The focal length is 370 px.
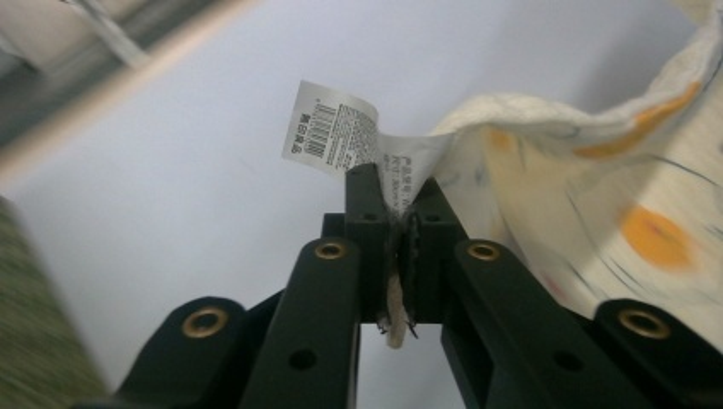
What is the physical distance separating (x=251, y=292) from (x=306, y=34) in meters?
0.201

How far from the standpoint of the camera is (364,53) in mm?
275

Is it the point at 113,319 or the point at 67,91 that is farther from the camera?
the point at 67,91

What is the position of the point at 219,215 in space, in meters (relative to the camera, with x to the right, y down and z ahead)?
(-0.090, 0.007, 0.234)

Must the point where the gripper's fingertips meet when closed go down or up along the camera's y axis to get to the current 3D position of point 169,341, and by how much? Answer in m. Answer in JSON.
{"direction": "down", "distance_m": 0.026}

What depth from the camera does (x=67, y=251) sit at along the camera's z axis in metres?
0.235

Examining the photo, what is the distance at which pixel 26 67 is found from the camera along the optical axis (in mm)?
1224

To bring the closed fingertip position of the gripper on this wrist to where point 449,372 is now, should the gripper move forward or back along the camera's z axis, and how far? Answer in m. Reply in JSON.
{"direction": "forward", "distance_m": 0.076}

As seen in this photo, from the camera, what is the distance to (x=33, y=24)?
1359 millimetres

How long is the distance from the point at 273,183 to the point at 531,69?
19.1cm

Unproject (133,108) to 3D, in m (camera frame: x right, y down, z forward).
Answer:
(-0.174, -0.074, 0.280)

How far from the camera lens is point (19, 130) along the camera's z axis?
1164mm

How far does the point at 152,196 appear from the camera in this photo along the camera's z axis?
24.6 cm

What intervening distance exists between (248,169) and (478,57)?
17.9 centimetres

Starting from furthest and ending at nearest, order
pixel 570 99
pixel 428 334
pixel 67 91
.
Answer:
1. pixel 67 91
2. pixel 570 99
3. pixel 428 334

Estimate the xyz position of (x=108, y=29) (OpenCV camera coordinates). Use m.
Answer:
(-0.881, -0.609, 1.276)

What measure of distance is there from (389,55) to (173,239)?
195mm

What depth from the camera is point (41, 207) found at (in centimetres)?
25.1

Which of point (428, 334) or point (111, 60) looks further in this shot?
point (111, 60)

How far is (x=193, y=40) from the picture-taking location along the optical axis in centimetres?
30.3

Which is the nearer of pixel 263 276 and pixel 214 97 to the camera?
pixel 263 276

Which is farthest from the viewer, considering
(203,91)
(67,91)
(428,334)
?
(67,91)

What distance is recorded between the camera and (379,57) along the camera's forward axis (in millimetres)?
272

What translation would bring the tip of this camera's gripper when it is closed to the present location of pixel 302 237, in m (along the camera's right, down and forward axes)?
(-0.040, 0.024, 0.114)

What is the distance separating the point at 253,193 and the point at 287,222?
0.032m

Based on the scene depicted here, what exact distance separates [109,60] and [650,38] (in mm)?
1510

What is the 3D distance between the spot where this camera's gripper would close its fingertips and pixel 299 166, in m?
0.144
